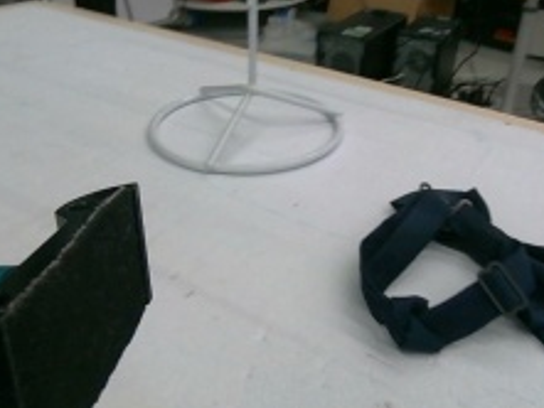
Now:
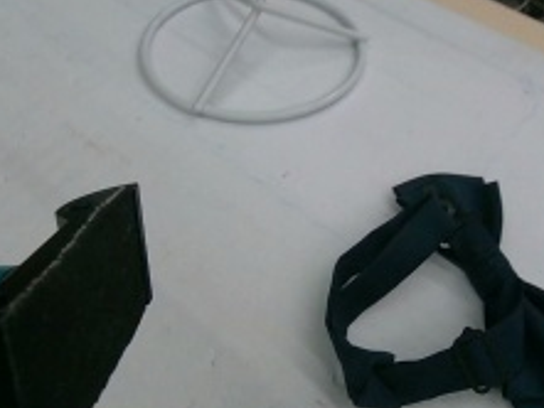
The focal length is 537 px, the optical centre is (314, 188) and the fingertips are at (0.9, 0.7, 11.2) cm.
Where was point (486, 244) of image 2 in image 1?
[480, 221]
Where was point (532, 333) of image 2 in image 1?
[539, 275]
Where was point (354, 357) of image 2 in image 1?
[393, 304]
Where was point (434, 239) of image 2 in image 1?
[438, 218]
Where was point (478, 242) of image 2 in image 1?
[474, 220]
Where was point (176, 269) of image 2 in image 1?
[213, 274]
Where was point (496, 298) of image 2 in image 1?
[499, 255]
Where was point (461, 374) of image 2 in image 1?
[490, 303]
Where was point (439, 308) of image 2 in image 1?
[452, 279]
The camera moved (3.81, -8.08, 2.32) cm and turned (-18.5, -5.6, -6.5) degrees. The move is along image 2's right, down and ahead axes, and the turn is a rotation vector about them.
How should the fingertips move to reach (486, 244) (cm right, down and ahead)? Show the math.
Match in image 1: (480, 221)
Lens distortion: small
Without the rotation = (480, 221) rotated by (18.5, 5.6, 6.5) degrees = (550, 66)
Parallax in y = 66 - 244 = -178 px
Pixels from centre = 66 - 188 = -122 px
Depth = (focal length · move down - pixels from centre · move ahead) / parallax = (537 · (-8.08) - (-122) · 2.32) / (-178) = (-4338.96 - (-283.04)) / (-178) = -4055.92 / (-178) = 22.8 cm
Right of the camera = (x - centre x) · depth / focal length = (486 - 314) · 22.8 / 537 = 7.3 cm
Down from the camera = (y - centre y) · depth / focal length = (244 - 188) · 22.8 / 537 = 2.4 cm
Offset = (right, down, depth) - fingertips = (7.3, 2.4, 22.8) - (0.9, 0.7, 11.2) = (6.4, 1.7, 11.6) cm
Is that point where the fingertips would close? no
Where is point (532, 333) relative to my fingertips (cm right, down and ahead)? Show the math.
Match in image 1: (539, 275)
Lens distortion: small
Without the rotation = (539, 275) rotated by (18.5, 5.6, 6.5) degrees = (600, 130)
Parallax in y = 130 - 333 = -203 px
Pixels from centre = 130 - 188 = -58 px
Depth = (focal length · move down - pixels from centre · move ahead) / parallax = (537 · (-8.08) - (-58) · 2.32) / (-203) = (-4338.96 - (-134.56)) / (-203) = -4204.4 / (-203) = 20.7 cm
Right of the camera = (x - centre x) · depth / focal length = (532 - 314) · 20.7 / 537 = 8.4 cm
Down from the camera = (y - centre y) · depth / focal length = (333 - 188) · 20.7 / 537 = 5.6 cm
Offset = (right, down, depth) - fingertips = (8.4, 5.6, 20.7) - (0.9, 0.7, 11.2) = (7.5, 4.9, 9.5) cm
Is that point where the fingertips would close? no
